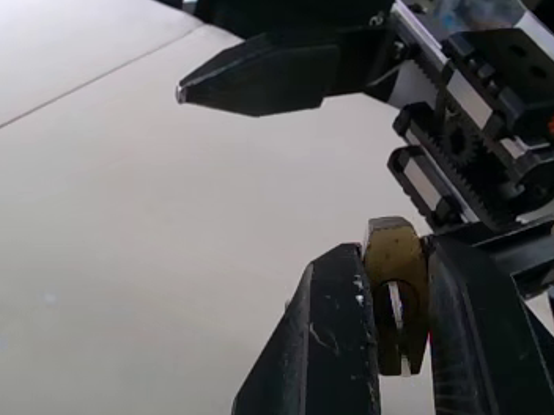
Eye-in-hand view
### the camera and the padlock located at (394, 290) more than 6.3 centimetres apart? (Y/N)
Y

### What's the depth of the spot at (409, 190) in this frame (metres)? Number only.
0.197

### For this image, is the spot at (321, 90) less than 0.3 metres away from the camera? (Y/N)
Y

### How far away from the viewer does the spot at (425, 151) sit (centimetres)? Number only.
18.8

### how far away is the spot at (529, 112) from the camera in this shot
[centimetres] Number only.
15.2

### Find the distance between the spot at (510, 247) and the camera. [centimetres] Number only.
18.1

